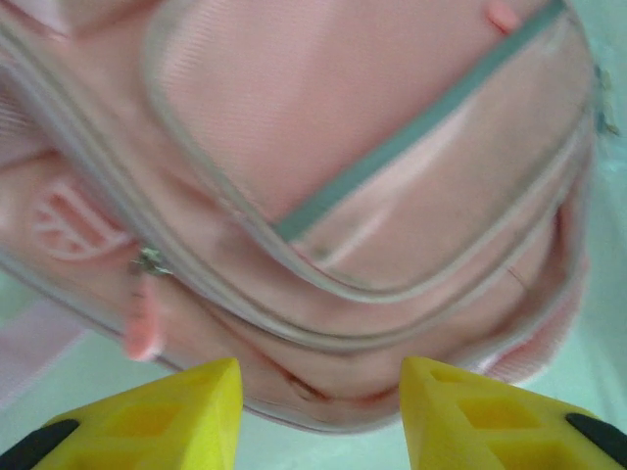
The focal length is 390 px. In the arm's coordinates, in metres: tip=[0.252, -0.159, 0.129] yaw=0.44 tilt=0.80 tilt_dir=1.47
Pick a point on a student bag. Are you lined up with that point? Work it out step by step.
Student bag: pixel (323, 177)
Where the gripper would land if lowered straight down: (238, 354)
Error right in the picture ≈ 0.020 m
Error up in the picture ≈ 0.066 m
Picture right, in the arm's axes = (cos(yaw), sin(yaw)) = (cos(0.44), sin(0.44)) = (0.905, 0.426)
Picture up, in the arm's axes = (-sin(yaw), cos(yaw)) = (-0.426, 0.905)
Move = error right * picture right + error up * picture up = 0.020 * (0.905, 0.426) + 0.066 * (-0.426, 0.905) = (-0.010, 0.068) m
Goal = tip + move = (0.252, -0.159) + (-0.010, 0.068) = (0.242, -0.091) m
Length of the move = sqrt((-0.010)^2 + 0.068^2) = 0.069 m
Lined up (within 0.02 m)? 0.069 >= 0.02, so no
